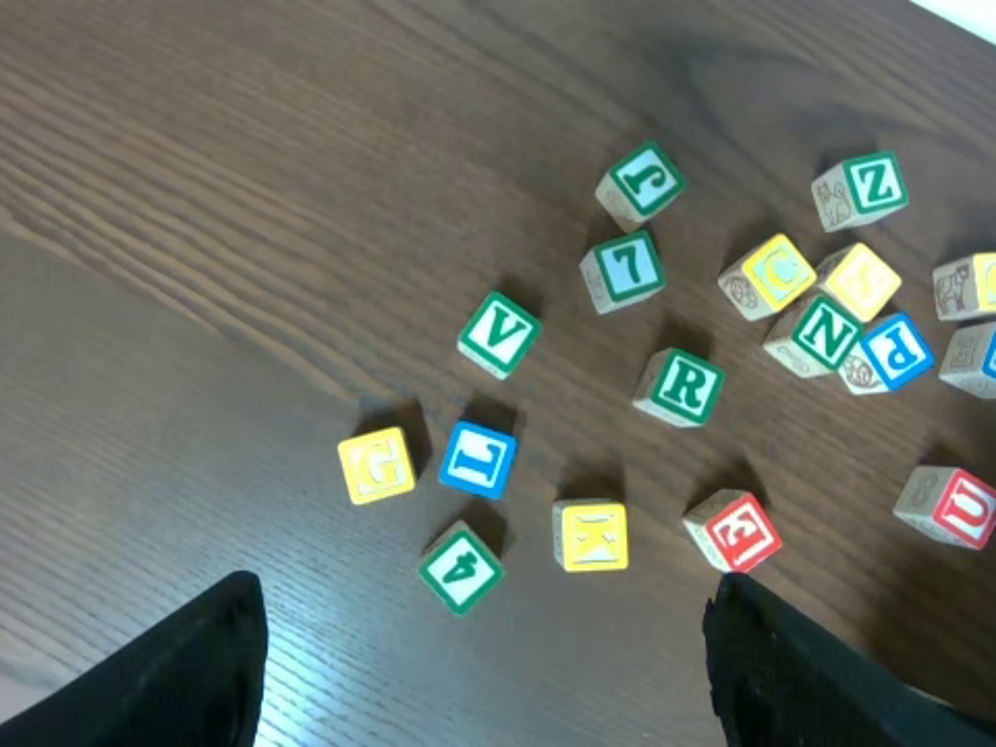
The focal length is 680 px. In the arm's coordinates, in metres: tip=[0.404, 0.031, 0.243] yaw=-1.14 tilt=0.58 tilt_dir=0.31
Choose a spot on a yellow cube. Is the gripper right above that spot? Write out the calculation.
Yellow cube: pixel (374, 455)
Spot straight below the gripper: (437, 498)
Gap right in the picture: about -0.030 m
Gap up in the picture: about 0.021 m
Picture right, in the arm's axes = (cos(yaw), sin(yaw)) = (cos(-1.14), sin(-1.14)) = (0.418, -0.909)
Picture up, in the arm's axes = (-sin(yaw), cos(yaw)) = (0.909, 0.418)
Move = gap right * picture right + gap up * picture up = -0.030 * (0.418, -0.909) + 0.021 * (0.909, 0.418) = (0.007, 0.036) m
Target = tip + move = (0.404, 0.031) + (0.007, 0.036) = (0.411, 0.067) m
Distance to move = sqrt(0.007^2 + 0.036^2) = 0.037 m
Lined up (within 0.02 m)? 0.037 >= 0.02, so no
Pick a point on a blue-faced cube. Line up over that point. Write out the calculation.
Blue-faced cube: pixel (480, 455)
Spot straight below the gripper: (437, 498)
Gap right in the picture: about 0.019 m
Gap up in the picture: about 0.022 m
Picture right, in the arm's axes = (cos(yaw), sin(yaw)) = (cos(-1.14), sin(-1.14)) = (0.418, -0.909)
Picture up, in the arm's axes = (-sin(yaw), cos(yaw)) = (0.909, 0.418)
Move = gap right * picture right + gap up * picture up = 0.019 * (0.418, -0.909) + 0.022 * (0.909, 0.418) = (0.028, -0.008) m
Target = tip + move = (0.404, 0.031) + (0.028, -0.008) = (0.432, 0.023) m
Distance to move = sqrt(0.028^2 + (-0.008)^2) = 0.029 m
Lined up already (within 0.02 m)? 0.029 >= 0.02, so no
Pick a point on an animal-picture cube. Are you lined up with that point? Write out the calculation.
Animal-picture cube: pixel (764, 281)
Spot straight below the gripper: (437, 498)
Gap right in the picture: about 0.158 m
Gap up in the picture: about 0.110 m
Picture right, in the arm's axes = (cos(yaw), sin(yaw)) = (cos(-1.14), sin(-1.14)) = (0.418, -0.909)
Picture up, in the arm's axes = (-sin(yaw), cos(yaw)) = (0.909, 0.418)
Move = gap right * picture right + gap up * picture up = 0.158 * (0.418, -0.909) + 0.110 * (0.909, 0.418) = (0.166, -0.098) m
Target = tip + move = (0.404, 0.031) + (0.166, -0.098) = (0.570, -0.067) m
Distance to move = sqrt(0.166^2 + (-0.098)^2) = 0.193 m
Lined up (within 0.02 m)? 0.193 >= 0.02, so no
